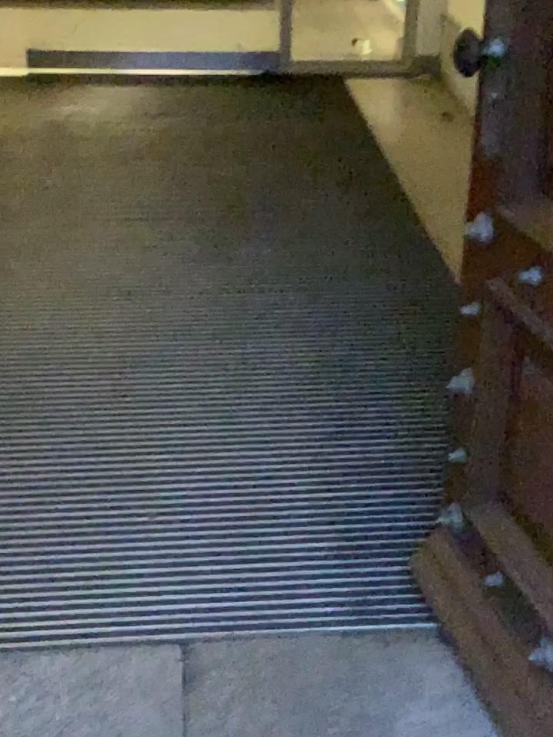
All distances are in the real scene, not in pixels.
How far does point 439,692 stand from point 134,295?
71.8 inches

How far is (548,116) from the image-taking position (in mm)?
1857

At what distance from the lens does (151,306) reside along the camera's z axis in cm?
356

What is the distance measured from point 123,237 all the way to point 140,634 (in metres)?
2.00

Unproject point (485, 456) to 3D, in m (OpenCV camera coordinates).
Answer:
(0.38, 0.16, 2.22)

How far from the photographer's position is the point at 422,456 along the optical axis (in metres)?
2.86

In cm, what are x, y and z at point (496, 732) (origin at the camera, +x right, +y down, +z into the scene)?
(37, 61, 204)

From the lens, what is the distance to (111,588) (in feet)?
7.83

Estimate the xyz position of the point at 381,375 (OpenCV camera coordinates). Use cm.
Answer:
(28, 2, 319)

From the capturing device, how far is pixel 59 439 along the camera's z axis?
9.52 ft

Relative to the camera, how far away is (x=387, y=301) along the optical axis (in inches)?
142

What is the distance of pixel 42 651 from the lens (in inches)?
87.3

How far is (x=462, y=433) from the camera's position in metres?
2.28

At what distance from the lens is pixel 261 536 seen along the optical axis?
8.36ft
